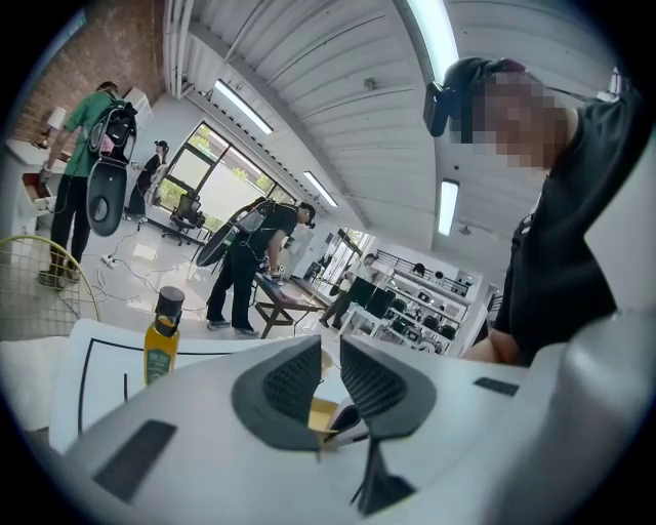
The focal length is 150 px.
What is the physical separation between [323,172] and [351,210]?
1325mm

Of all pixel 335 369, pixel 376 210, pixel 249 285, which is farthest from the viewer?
pixel 376 210

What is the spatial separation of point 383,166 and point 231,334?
2994 millimetres

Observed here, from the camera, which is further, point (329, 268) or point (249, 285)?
point (329, 268)

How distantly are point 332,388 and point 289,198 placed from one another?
4.922 m

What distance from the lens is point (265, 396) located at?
0.069 m

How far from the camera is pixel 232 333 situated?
1390mm

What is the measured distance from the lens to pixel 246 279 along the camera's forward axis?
134.3cm

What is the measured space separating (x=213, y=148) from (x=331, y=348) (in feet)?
16.267

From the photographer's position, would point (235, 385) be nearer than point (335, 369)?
Yes

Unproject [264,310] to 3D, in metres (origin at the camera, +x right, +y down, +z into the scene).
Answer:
(-0.702, 0.537, 1.586)

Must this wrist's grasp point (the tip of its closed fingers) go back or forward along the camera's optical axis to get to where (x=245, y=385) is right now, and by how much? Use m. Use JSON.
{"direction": "back", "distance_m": 0.044}

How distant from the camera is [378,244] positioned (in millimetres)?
4279

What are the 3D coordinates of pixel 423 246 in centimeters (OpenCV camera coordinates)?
(237.3, -37.0, 351.0)

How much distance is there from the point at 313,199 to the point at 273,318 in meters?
3.913

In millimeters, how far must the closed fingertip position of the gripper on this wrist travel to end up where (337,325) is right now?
3311

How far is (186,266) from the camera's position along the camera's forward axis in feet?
6.379

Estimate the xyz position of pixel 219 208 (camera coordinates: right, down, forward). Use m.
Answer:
(-2.768, -1.341, 3.346)

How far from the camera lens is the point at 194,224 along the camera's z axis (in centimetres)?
272.7

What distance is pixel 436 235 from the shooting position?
9.412 feet

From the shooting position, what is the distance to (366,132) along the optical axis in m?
1.662

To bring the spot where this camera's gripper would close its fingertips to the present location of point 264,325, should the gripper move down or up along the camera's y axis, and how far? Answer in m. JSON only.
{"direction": "down", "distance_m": 0.805}

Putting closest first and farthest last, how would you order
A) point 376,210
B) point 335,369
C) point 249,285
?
point 335,369, point 249,285, point 376,210

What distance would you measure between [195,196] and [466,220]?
214.09 inches

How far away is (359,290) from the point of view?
9.087 feet

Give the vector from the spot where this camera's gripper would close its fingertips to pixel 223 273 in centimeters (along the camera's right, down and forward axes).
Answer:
(-106.2, 6.7, 127.0)

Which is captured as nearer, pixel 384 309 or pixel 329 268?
pixel 384 309
